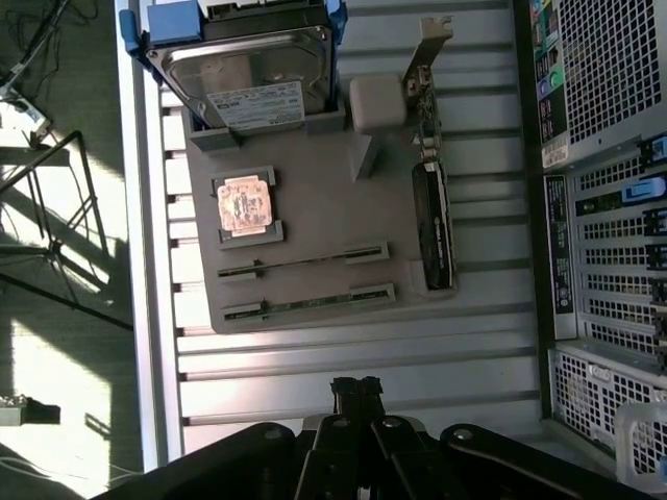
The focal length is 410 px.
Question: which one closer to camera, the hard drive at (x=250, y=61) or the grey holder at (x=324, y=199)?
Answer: hard drive

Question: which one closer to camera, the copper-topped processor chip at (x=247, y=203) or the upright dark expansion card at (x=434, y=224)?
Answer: upright dark expansion card

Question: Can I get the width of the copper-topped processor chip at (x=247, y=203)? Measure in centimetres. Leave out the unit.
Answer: 4.4

